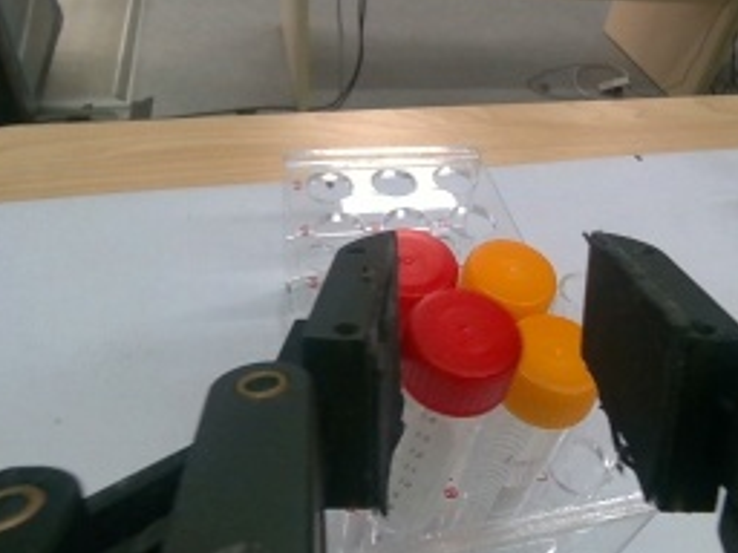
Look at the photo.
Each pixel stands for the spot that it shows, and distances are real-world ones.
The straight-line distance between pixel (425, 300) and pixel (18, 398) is 8.0 inches.
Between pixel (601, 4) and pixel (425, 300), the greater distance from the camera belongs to pixel (601, 4).
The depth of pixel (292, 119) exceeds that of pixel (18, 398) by 7.2 inches.
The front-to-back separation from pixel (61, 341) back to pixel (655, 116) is 8.0 inches.
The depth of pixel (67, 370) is 10.0 inches.
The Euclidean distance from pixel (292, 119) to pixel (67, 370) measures 9.2 inches.
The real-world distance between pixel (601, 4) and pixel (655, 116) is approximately 87.8 inches.
